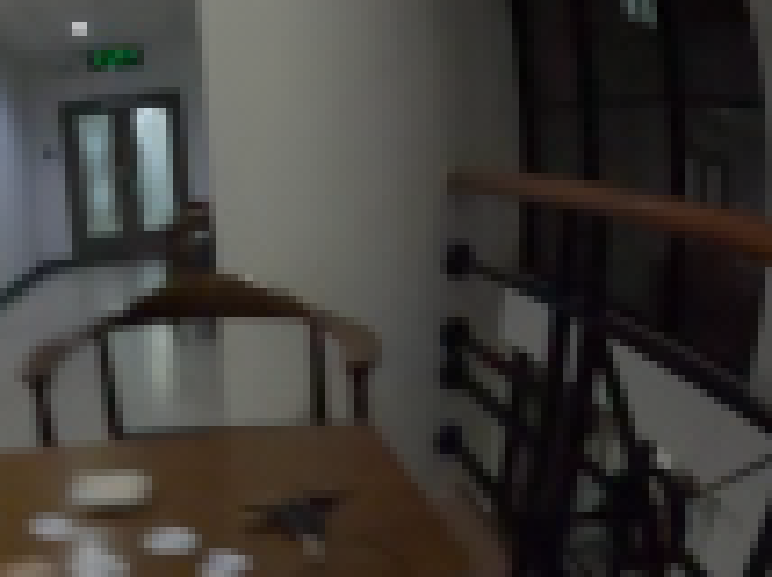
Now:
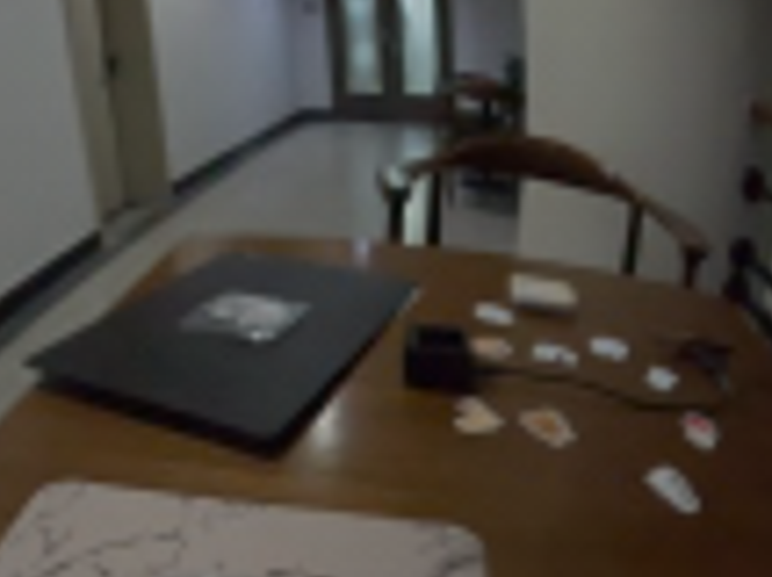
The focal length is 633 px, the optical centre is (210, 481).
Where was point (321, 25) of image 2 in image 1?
[60, 169]
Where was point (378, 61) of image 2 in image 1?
[116, 199]
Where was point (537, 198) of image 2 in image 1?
[233, 331]
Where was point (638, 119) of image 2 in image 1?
[321, 228]
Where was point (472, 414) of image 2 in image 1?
out of view
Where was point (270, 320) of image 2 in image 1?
out of view
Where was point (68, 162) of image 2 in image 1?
out of view
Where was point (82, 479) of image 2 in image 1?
out of view
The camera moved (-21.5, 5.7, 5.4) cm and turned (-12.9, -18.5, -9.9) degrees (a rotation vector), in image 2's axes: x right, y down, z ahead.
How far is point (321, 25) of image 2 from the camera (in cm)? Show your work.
In image 1: (60, 169)
Lens distortion: too large to triangulate
Depth by eye ≈ 543.9 cm
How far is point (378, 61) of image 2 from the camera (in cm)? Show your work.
In image 1: (116, 199)
Lens distortion: too large to triangulate
Depth by eye ≈ 555.5 cm
